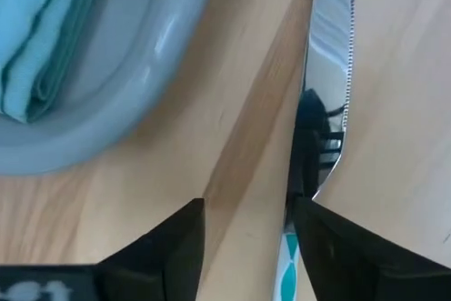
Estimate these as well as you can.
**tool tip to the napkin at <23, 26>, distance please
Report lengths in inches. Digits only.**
3.9

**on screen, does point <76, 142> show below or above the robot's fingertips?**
above

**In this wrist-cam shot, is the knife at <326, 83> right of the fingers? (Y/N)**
Y

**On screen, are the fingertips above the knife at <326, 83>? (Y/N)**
N

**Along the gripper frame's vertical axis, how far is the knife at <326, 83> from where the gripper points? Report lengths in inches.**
up by 1.8

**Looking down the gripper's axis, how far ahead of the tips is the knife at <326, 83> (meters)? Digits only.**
0.007

